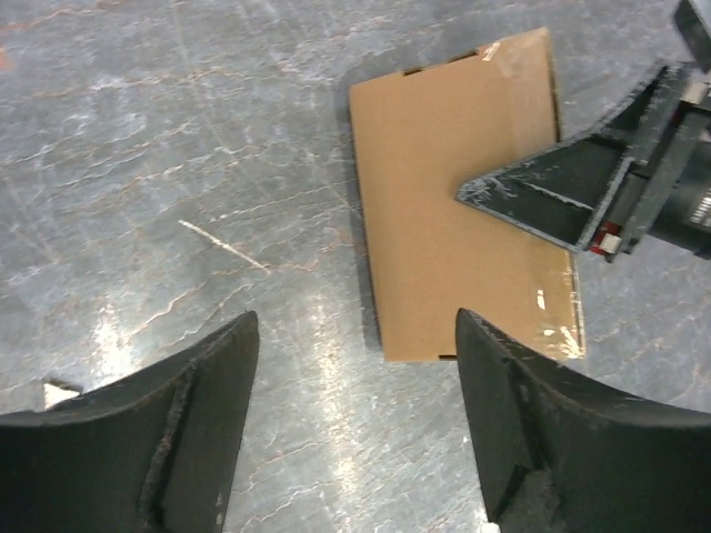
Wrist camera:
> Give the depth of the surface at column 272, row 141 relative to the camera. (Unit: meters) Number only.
0.309
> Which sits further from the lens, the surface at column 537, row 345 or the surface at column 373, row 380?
surface at column 373, row 380
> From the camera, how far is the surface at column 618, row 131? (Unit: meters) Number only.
0.215
